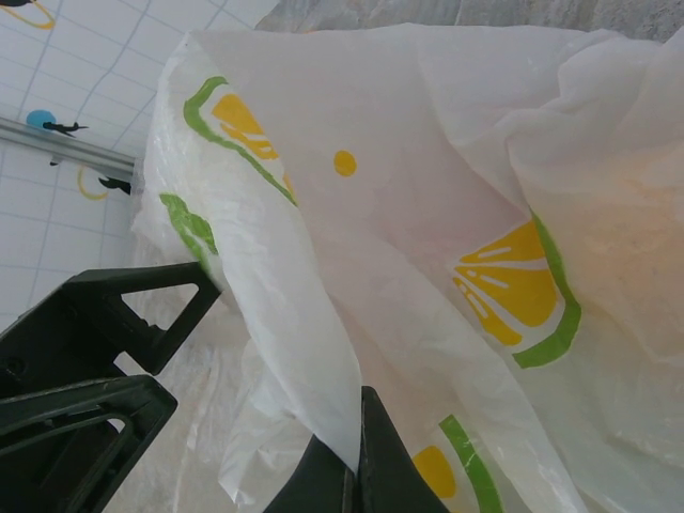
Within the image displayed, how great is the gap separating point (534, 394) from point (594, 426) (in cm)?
2.5

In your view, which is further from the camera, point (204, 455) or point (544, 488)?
point (204, 455)

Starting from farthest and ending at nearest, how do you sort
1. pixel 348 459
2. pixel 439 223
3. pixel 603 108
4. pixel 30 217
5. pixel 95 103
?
pixel 30 217, pixel 95 103, pixel 439 223, pixel 603 108, pixel 348 459

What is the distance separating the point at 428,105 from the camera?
0.720ft

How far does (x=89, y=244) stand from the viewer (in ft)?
2.681

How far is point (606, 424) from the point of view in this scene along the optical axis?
17.2cm

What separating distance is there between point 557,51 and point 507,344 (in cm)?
14.9

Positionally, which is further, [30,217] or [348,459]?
[30,217]

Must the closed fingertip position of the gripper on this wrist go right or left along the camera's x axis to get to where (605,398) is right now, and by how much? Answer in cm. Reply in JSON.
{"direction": "right", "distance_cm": 10.7}

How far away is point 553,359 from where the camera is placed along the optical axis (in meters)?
0.190

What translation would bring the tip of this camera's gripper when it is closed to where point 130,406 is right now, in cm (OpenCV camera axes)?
(-6.8, 1.1, 3.1)

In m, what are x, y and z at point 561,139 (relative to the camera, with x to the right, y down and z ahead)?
(0.100, -0.055, 0.193)

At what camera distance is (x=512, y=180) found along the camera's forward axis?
0.684 feet

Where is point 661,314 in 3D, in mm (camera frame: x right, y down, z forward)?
(124, 23, 162)

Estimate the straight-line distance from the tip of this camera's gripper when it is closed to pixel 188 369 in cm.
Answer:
47.0

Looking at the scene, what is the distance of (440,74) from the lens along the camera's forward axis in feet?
0.722

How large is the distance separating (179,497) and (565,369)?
46.1 centimetres

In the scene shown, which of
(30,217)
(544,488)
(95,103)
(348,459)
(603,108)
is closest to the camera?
(348,459)

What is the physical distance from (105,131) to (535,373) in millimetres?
853

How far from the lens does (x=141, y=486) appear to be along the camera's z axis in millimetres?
549

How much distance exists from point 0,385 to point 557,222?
0.244m

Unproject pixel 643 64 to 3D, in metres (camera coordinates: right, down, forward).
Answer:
(0.126, -0.082, 0.175)

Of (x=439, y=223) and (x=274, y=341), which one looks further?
(x=439, y=223)

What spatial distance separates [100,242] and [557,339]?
0.875m

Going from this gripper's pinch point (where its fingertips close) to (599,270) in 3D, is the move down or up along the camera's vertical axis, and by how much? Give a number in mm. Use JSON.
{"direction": "up", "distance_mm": 29}

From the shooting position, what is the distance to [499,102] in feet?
0.706

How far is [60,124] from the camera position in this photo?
758mm
